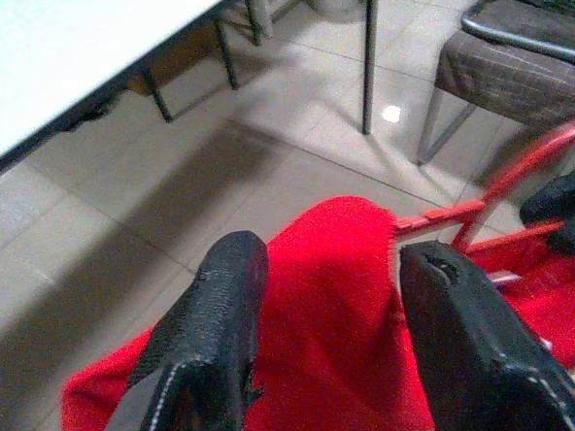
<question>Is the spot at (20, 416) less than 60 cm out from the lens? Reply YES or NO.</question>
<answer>NO.</answer>
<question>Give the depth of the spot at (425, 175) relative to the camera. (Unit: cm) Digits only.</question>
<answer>120.0</answer>
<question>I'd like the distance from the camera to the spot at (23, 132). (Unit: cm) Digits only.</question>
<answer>41.1</answer>
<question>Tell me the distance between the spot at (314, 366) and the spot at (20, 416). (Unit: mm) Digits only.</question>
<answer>1071</answer>
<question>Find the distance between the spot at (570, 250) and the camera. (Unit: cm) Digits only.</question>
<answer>15.7</answer>
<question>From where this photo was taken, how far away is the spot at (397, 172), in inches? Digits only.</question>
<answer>47.7</answer>
